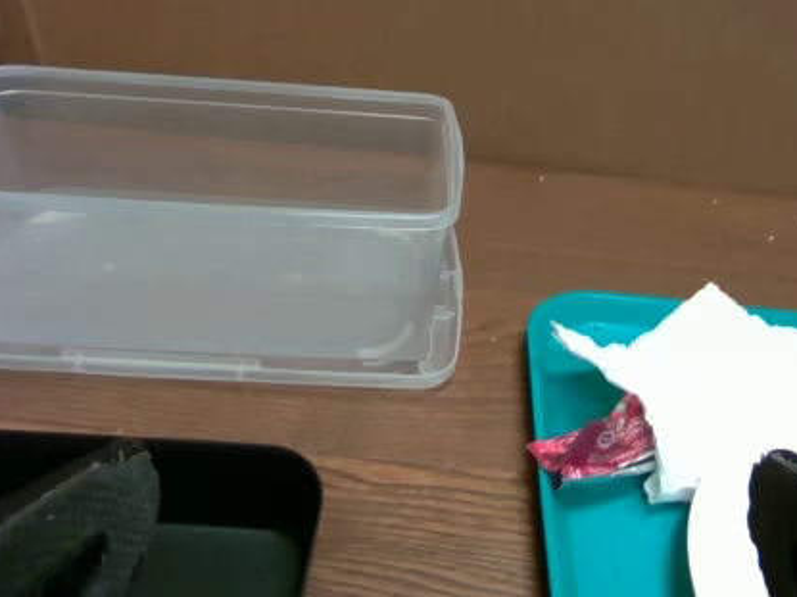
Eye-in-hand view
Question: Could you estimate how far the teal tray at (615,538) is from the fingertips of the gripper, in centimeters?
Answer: 20.7

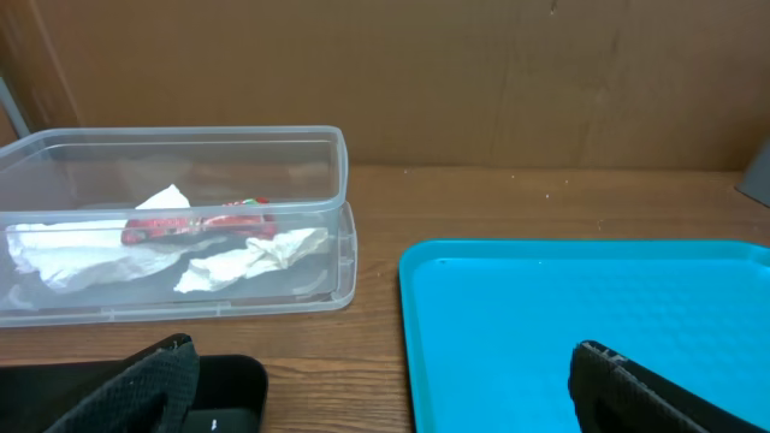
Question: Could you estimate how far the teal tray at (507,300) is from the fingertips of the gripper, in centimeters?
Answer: 28.2

